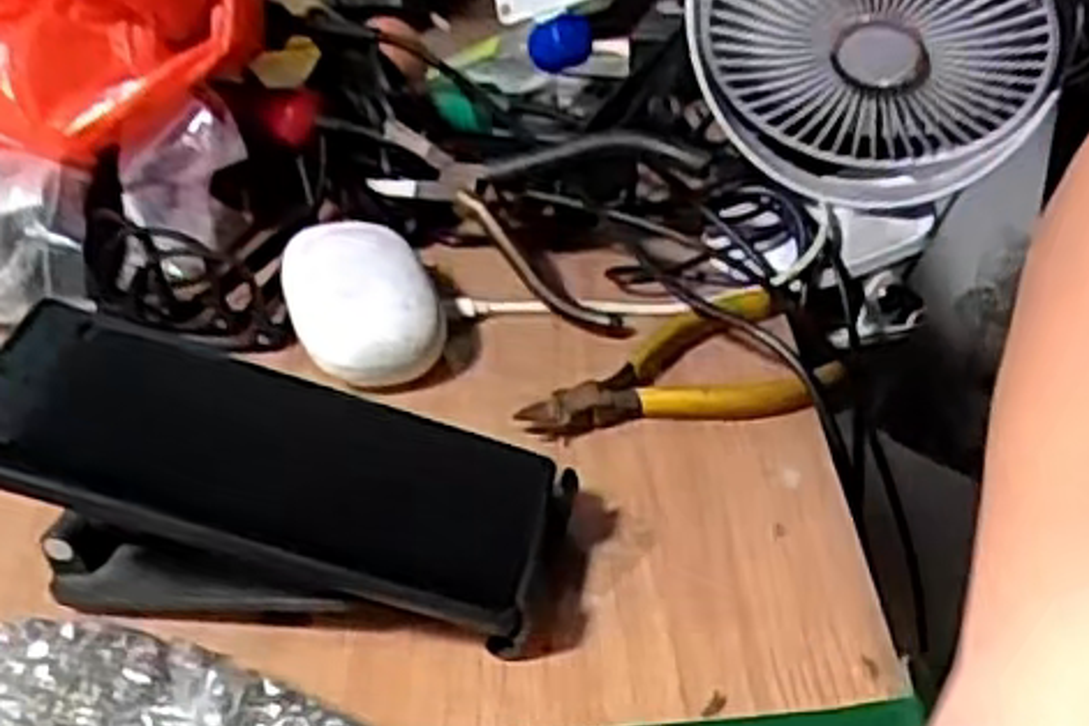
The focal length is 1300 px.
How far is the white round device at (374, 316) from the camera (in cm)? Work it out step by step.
Opposite edges: (363, 221), (363, 390)
Actual size parallel to the image plane ~ 6.6 cm
Apparent size = 390 - 221 = 169 px
Depth = focal length * actual size / apparent size = 1300 * 6.6 / 169 = 50.8 cm
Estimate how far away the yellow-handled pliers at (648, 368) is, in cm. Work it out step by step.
Opposite edges: (514, 421), (774, 312)
Actual size parallel to the image plane ~ 10.7 cm
Apparent size = sqrt((774 - 514)**2 + (421 - 312)**2) = 282 px
Depth = focal length * actual size / apparent size = 1300 * 10.7 / 282 = 49.3 cm
